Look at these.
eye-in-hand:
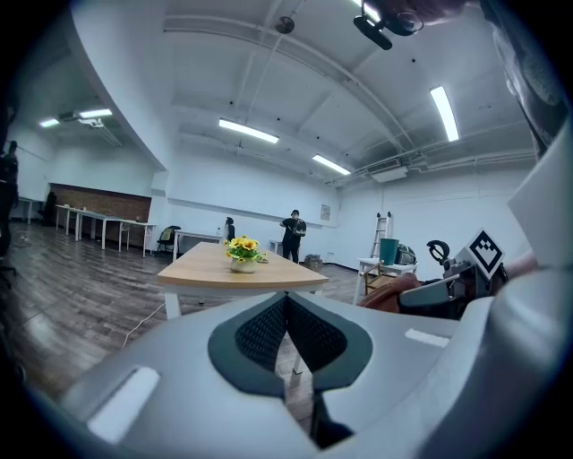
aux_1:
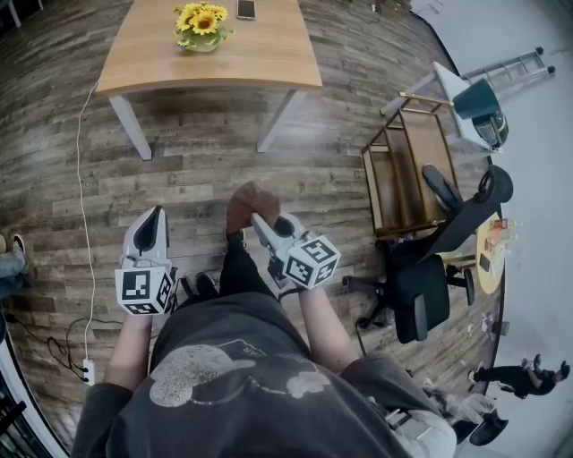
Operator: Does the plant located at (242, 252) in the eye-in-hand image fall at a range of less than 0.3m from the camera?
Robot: no
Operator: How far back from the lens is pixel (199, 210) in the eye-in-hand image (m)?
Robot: 3.19m
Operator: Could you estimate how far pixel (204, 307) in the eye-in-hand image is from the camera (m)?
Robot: 1.27m
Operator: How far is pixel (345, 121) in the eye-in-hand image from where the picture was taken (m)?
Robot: 2.31m
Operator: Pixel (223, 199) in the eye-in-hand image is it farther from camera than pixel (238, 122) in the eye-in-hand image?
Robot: yes
